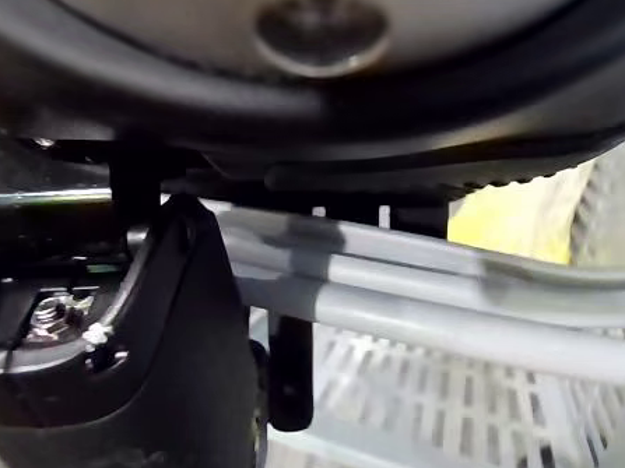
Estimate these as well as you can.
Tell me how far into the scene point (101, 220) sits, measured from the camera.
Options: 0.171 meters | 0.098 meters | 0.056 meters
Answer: 0.056 meters
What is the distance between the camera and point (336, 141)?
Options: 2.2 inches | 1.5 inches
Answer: 2.2 inches
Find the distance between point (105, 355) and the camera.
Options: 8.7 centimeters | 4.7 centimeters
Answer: 4.7 centimeters
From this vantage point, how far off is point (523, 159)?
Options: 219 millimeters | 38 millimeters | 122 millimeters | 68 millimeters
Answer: 68 millimeters
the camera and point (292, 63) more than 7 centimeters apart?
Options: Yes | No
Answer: No
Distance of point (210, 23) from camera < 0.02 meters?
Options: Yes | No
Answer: No
